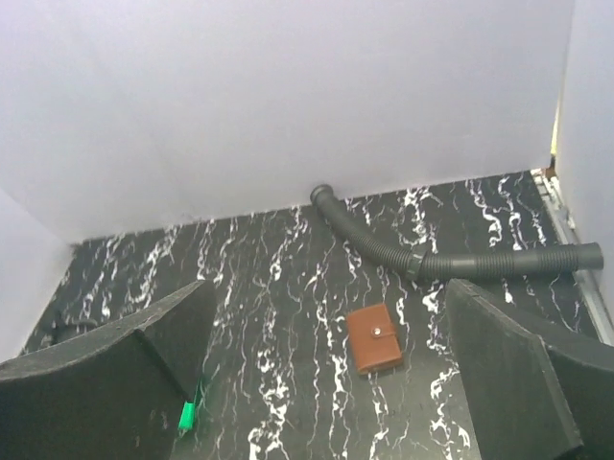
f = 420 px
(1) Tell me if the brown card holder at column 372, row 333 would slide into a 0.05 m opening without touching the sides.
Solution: no
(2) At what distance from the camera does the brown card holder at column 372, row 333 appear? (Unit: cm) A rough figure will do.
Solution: 68
